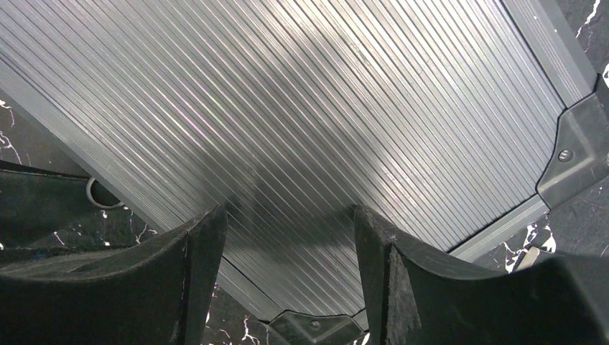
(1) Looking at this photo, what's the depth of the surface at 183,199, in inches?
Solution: 5.9in
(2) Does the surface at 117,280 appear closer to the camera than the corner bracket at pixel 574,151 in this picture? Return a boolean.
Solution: true
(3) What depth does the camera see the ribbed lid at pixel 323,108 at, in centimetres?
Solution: 13.4cm
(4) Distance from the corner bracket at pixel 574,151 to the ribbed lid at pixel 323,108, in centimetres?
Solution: 11.4cm
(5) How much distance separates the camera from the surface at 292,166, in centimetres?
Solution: 14.3cm
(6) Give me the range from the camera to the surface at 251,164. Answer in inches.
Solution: 5.7in
